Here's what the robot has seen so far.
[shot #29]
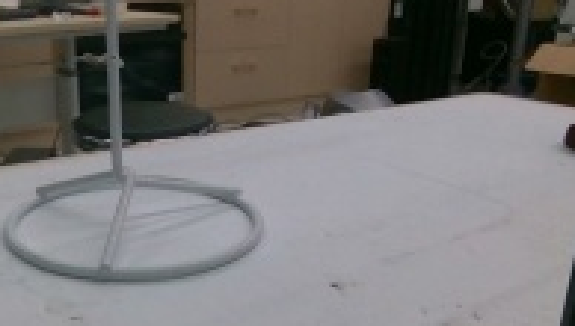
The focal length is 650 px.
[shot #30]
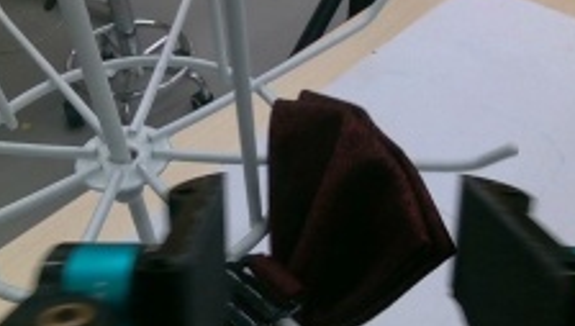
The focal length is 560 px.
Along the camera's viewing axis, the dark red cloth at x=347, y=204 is 131 mm out.
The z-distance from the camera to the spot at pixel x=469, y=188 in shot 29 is 439 mm.
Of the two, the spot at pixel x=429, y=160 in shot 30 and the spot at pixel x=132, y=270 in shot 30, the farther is the spot at pixel x=429, y=160 in shot 30.
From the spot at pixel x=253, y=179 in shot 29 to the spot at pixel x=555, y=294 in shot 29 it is 197 mm.
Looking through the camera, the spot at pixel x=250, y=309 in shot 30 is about 118 mm away.
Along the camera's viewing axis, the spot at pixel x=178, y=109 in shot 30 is 1551 mm out.
